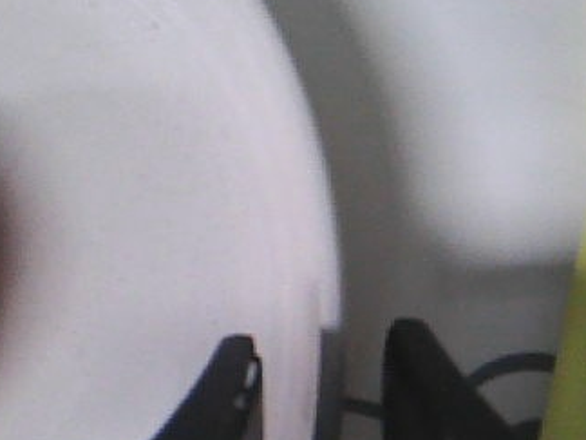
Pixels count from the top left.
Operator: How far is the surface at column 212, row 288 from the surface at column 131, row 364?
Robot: The segment joining the surface at column 212, row 288 and the surface at column 131, row 364 has a length of 0.021 metres.
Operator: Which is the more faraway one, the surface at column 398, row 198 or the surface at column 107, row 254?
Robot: Comparing the surface at column 107, row 254 and the surface at column 398, row 198, the more distant object is the surface at column 107, row 254.
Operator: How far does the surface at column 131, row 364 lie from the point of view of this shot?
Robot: The distance from the camera to the surface at column 131, row 364 is 0.168 metres.
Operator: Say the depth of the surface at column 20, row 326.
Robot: From the viewpoint of this photo, the surface at column 20, row 326 is 0.179 metres away.
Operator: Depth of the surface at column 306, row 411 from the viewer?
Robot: Looking through the camera, the surface at column 306, row 411 is about 0.141 metres away.
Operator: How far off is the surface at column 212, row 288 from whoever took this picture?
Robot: The surface at column 212, row 288 lies at roughly 0.163 metres from the camera.
